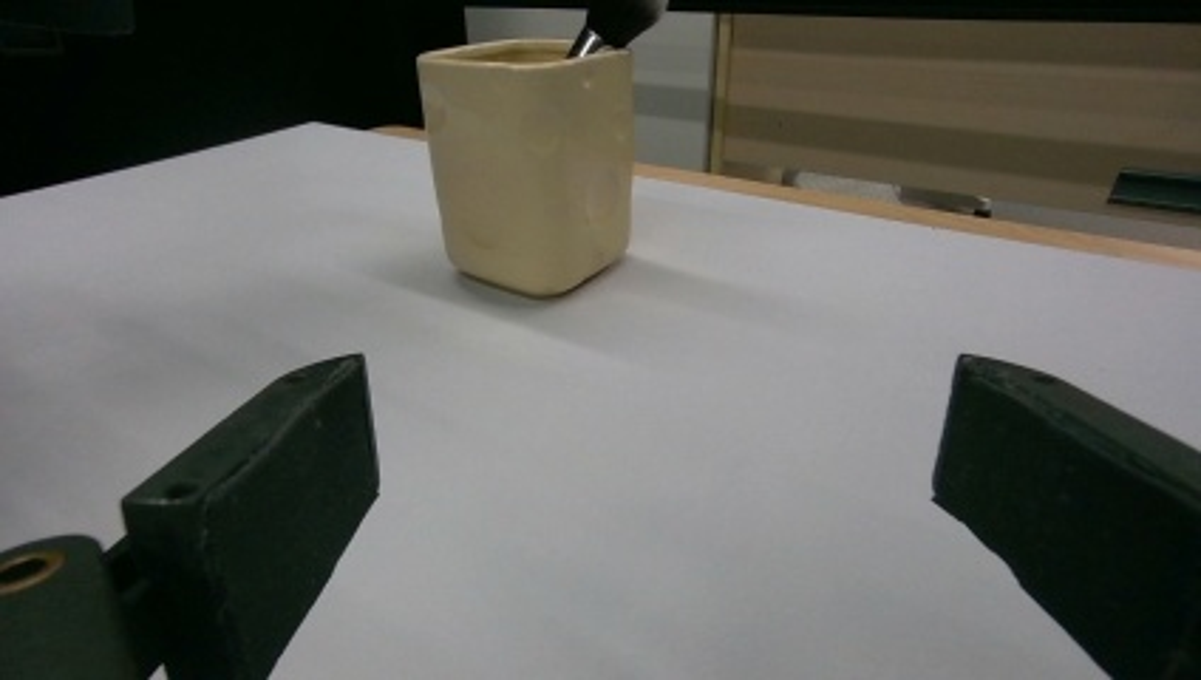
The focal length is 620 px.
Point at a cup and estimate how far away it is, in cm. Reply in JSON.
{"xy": [531, 162], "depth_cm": 26.5}
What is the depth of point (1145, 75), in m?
1.05
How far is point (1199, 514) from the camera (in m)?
0.06
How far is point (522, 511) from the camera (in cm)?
19.3
